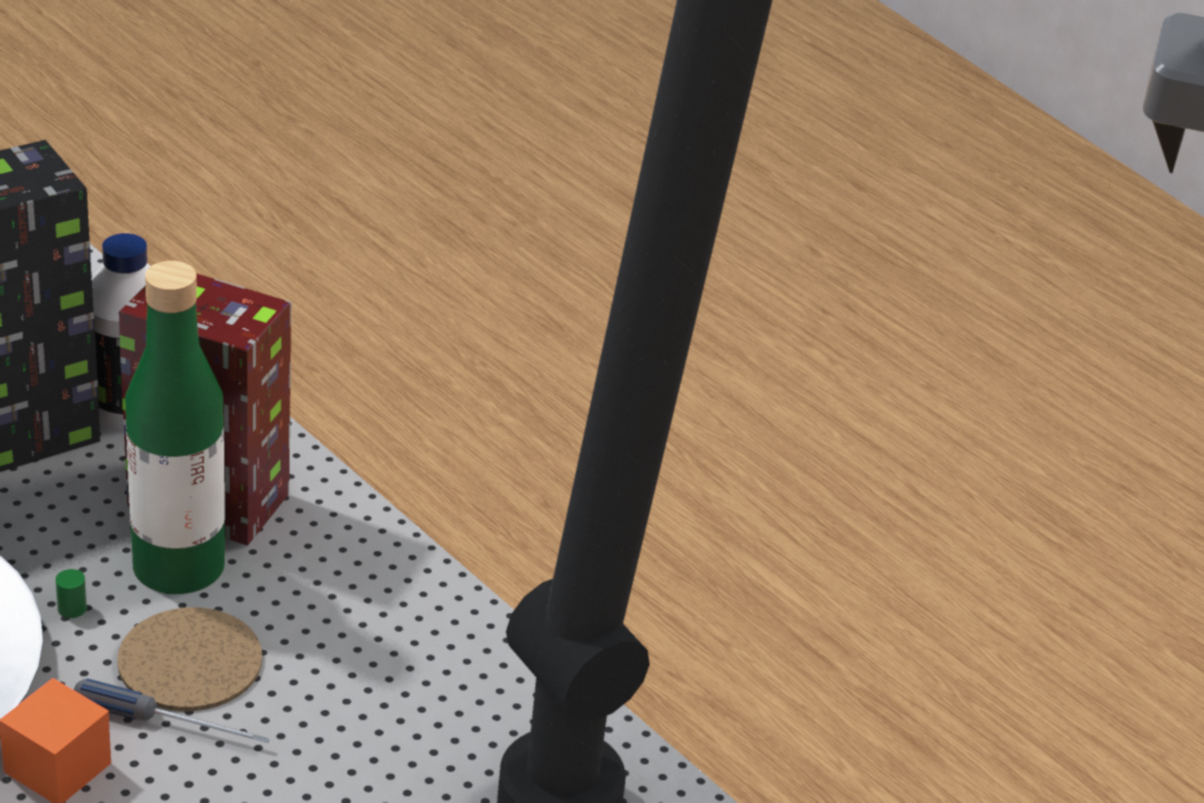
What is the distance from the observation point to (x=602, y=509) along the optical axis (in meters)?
1.21

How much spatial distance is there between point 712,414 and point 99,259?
147.2cm

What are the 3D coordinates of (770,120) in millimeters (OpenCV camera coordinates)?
(279, -465, 3790)

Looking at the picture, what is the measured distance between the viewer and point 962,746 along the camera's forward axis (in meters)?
2.68

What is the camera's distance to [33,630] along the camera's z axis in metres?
1.42

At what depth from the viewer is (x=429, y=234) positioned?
11.248 feet

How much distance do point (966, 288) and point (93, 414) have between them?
6.809ft

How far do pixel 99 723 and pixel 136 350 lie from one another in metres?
0.26

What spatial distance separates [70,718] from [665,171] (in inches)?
19.93

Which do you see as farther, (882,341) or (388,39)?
(388,39)

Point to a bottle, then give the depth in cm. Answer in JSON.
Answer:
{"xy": [175, 444], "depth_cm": 141.2}

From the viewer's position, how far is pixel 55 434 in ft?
5.17

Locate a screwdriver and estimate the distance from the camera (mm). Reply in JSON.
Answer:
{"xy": [140, 705], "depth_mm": 1387}

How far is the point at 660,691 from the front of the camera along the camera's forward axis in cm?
270.3

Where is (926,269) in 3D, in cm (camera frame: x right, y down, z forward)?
(49.3, -20.1, 347.7)

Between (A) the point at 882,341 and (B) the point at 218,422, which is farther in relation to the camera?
(A) the point at 882,341

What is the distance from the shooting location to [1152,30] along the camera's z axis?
3645 millimetres

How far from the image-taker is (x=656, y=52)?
12.928 ft

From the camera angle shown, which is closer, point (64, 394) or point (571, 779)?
point (571, 779)
